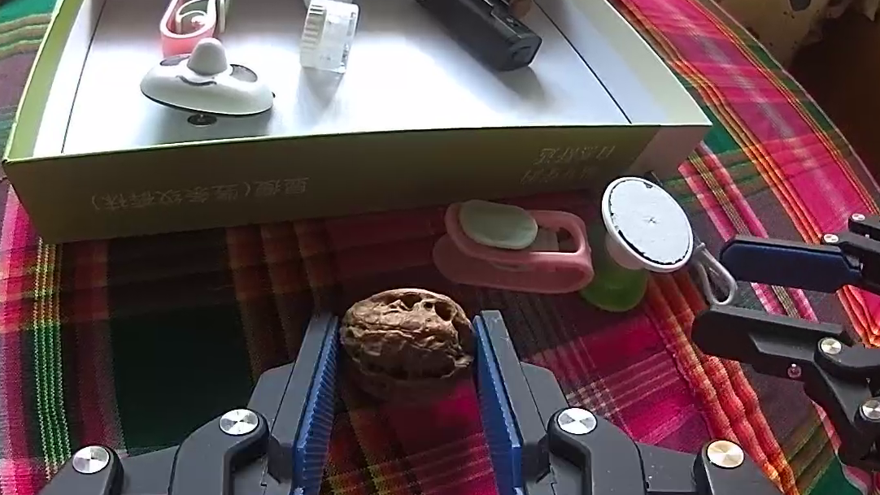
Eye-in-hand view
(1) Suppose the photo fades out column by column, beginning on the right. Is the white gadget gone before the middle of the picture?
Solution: no
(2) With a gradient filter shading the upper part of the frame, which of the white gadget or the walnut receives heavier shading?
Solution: the white gadget
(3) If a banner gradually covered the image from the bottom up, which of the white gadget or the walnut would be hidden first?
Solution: the walnut
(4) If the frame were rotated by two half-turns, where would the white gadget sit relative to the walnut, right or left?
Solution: left
